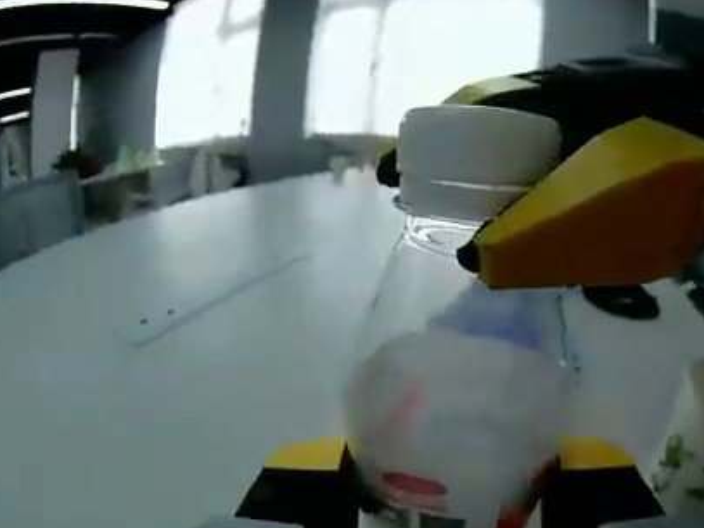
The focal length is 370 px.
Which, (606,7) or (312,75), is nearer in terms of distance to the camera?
(606,7)

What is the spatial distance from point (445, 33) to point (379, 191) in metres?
1.83

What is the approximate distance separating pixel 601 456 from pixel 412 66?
2716 mm

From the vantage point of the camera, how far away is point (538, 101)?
0.09m

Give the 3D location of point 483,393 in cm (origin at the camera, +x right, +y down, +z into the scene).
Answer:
(2.5, 2.6, 6.6)

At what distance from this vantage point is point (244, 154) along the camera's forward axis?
321.2 cm

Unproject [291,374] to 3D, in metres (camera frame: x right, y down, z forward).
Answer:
(-0.049, 0.083, 0.273)

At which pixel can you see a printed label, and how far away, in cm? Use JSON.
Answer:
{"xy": [454, 454], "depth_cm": 6.7}

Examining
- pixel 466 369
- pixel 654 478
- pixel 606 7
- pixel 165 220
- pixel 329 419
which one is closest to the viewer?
pixel 466 369

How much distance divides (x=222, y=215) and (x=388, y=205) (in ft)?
1.29

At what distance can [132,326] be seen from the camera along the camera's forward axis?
336 mm

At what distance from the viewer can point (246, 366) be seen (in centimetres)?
28.2

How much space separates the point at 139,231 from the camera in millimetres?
699

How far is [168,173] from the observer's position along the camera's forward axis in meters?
2.70

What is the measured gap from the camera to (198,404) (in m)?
0.24

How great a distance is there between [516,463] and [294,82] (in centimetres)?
318.9

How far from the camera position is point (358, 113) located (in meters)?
2.63
